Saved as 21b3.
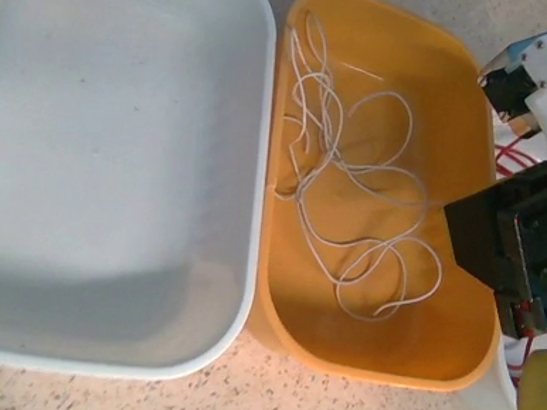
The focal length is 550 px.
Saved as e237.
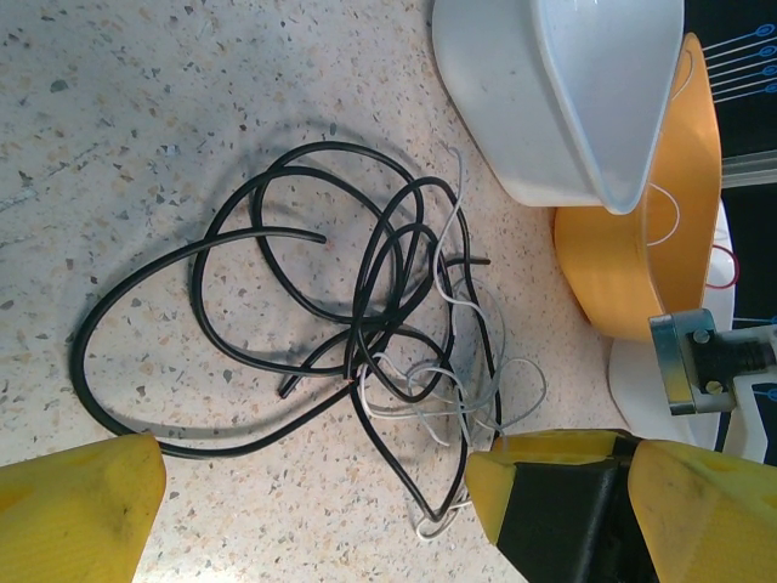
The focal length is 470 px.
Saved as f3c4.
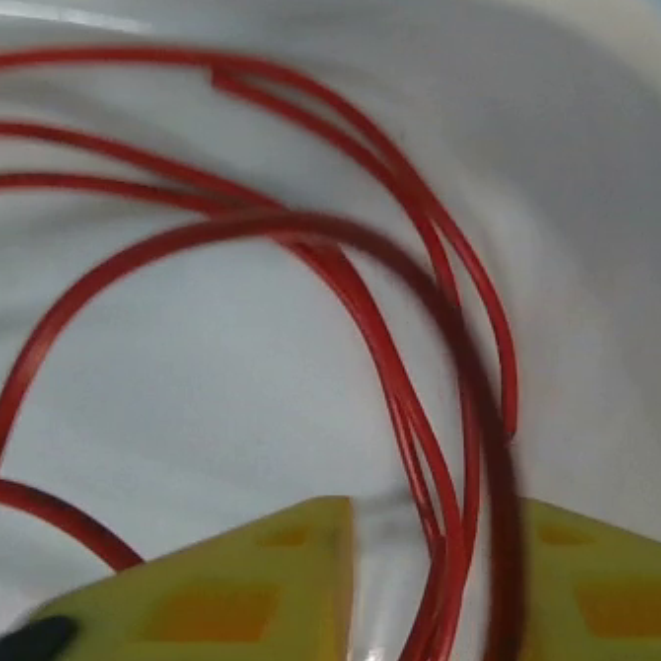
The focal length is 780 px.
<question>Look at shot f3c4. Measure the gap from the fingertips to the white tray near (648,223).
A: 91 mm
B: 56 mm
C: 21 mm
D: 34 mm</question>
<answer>B</answer>
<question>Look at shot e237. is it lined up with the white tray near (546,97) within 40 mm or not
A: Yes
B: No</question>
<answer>B</answer>
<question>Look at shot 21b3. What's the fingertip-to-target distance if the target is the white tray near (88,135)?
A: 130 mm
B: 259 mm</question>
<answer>B</answer>
